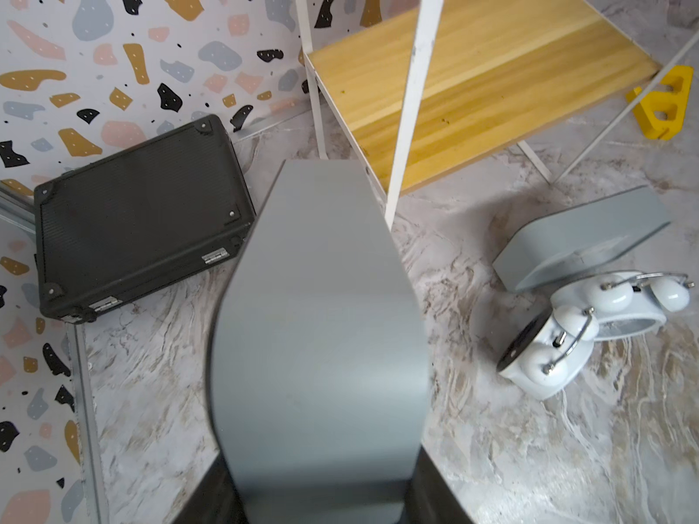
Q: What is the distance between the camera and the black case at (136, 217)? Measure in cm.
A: Roughly 38 centimeters.
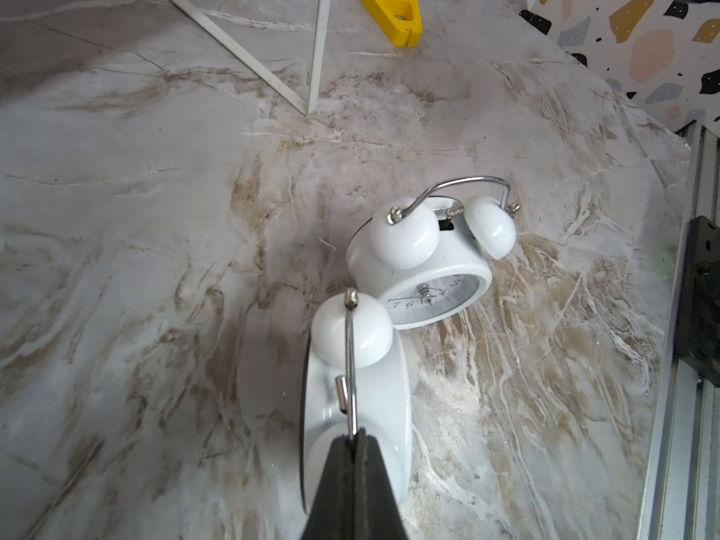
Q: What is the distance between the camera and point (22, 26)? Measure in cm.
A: Roughly 24 centimeters.
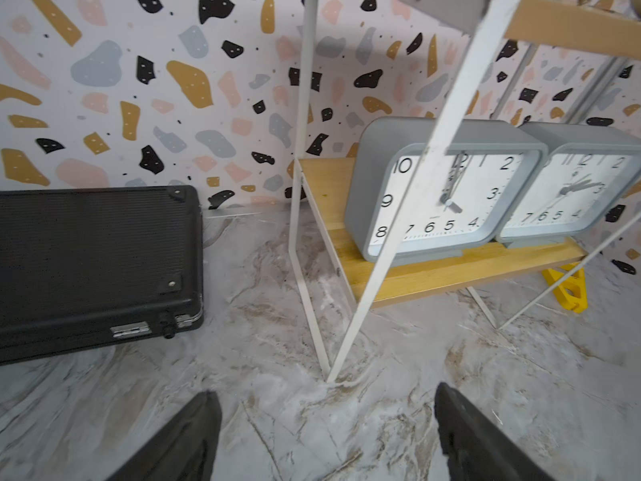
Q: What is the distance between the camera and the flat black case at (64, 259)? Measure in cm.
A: Roughly 31 centimeters.
